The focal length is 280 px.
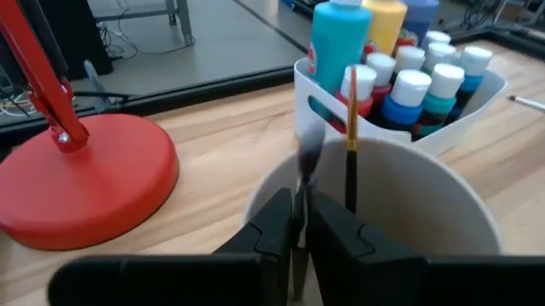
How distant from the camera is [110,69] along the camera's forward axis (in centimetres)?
204.1

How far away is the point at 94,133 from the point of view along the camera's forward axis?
0.266m

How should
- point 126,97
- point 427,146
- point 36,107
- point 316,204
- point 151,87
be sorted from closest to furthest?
1. point 316,204
2. point 36,107
3. point 427,146
4. point 126,97
5. point 151,87

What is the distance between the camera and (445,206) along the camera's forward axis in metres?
0.115

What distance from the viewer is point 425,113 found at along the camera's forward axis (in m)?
0.259

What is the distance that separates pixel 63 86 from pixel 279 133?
0.207 metres

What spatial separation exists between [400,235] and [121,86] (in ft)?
7.154

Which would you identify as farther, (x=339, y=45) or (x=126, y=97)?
(x=126, y=97)

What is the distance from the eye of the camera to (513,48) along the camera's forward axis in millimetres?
567

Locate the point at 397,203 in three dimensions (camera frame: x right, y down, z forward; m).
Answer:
(0.060, 0.024, 0.135)

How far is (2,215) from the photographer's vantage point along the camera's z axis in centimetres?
19.8

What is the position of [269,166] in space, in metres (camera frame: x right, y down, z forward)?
(-0.005, 0.011, 0.287)

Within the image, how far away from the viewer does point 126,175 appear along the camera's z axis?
9.11 inches

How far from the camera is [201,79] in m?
2.058

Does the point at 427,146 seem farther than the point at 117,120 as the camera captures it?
No

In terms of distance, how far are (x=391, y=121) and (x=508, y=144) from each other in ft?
0.682

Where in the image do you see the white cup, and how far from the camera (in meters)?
(375, 195), 0.140 meters

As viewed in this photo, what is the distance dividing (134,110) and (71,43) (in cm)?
200.9

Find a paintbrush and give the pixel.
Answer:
(306, 171)
